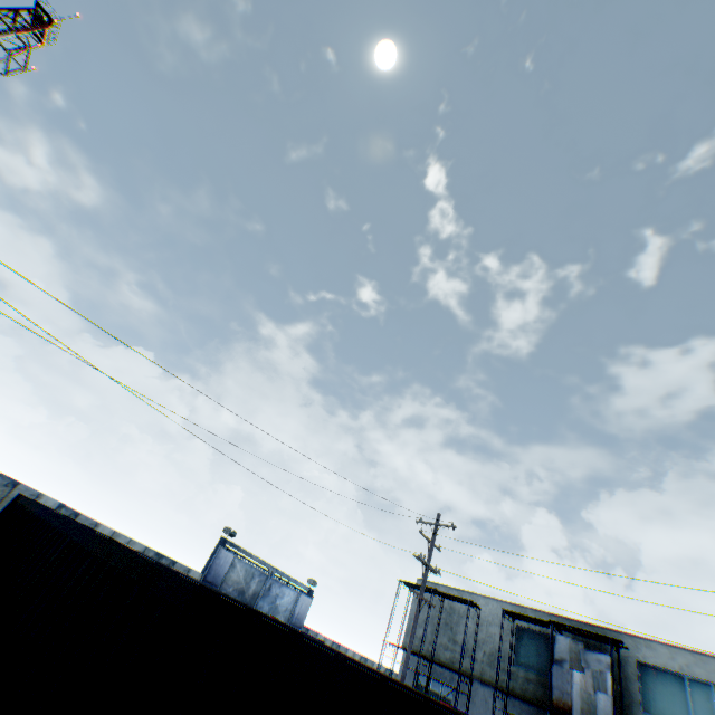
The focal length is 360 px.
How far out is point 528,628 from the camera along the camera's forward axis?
25.2 meters

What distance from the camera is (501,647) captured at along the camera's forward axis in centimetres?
2325

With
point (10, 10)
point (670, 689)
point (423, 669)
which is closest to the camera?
point (670, 689)

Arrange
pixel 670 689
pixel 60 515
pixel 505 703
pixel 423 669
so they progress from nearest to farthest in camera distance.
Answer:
1. pixel 60 515
2. pixel 670 689
3. pixel 505 703
4. pixel 423 669

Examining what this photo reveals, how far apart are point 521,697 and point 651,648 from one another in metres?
8.28

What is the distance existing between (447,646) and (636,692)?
1163 cm

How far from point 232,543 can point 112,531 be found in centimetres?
913

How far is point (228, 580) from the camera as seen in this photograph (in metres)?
28.0

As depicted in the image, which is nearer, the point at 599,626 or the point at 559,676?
the point at 559,676

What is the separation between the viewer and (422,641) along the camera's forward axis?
28.2m

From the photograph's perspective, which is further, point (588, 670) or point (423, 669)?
point (423, 669)

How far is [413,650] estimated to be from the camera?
2588 centimetres

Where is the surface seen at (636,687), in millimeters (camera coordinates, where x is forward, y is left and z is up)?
(20469, -15959, -18902)

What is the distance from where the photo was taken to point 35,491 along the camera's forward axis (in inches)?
814

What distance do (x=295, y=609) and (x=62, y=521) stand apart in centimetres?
3289

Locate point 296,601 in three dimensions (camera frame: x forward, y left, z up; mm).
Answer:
(32125, 5471, -21935)

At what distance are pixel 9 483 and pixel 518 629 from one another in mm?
33785

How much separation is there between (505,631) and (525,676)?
2568 mm

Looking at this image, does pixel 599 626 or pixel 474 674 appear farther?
pixel 474 674

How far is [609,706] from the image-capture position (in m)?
18.8

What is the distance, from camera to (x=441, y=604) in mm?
29266

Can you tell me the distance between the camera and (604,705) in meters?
19.0

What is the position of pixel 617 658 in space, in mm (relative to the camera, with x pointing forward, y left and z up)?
(20938, -15212, -17633)
